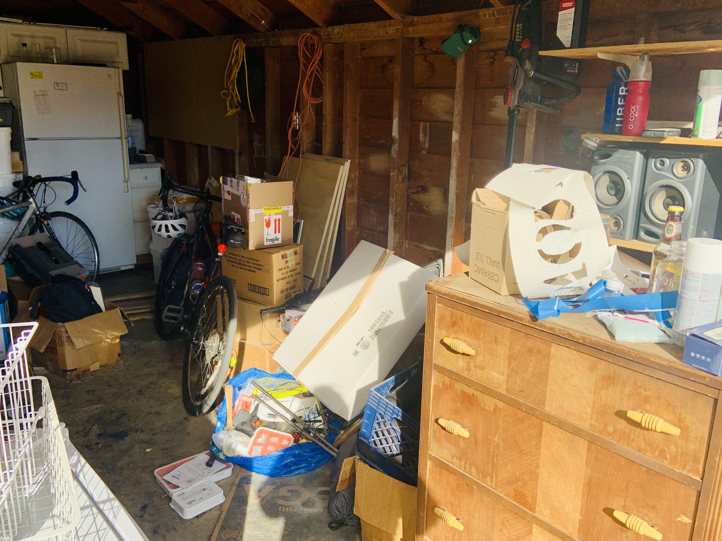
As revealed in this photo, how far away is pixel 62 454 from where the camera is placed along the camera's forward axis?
1.00m

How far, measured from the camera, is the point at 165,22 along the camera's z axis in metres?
5.22

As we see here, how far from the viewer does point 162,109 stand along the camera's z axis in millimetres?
5893

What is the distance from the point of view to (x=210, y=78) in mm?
4935

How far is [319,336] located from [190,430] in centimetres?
86

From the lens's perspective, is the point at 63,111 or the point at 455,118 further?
the point at 63,111

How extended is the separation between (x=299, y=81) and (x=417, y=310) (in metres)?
2.08

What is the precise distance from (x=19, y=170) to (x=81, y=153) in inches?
22.5

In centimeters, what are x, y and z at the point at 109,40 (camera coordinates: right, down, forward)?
(-217, -199, 503)

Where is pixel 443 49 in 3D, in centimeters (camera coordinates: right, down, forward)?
(41, -109, 287)

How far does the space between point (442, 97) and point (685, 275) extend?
2.03 meters

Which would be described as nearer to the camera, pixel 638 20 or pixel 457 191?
pixel 638 20

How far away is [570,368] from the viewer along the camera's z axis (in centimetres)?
148

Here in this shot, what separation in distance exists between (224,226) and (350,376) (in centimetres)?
139

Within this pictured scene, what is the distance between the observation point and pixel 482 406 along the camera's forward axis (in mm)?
1717

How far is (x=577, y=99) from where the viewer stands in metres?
2.52

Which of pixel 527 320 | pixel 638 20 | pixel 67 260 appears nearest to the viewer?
pixel 527 320

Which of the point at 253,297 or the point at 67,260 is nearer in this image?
the point at 253,297

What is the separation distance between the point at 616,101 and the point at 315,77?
232 cm

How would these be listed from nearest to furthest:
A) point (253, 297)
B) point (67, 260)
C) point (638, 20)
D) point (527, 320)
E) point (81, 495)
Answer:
point (81, 495) < point (527, 320) < point (638, 20) < point (253, 297) < point (67, 260)

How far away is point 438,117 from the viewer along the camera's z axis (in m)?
3.18

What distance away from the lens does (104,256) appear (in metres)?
5.16

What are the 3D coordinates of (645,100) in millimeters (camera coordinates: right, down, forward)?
(963, -575, 1978)
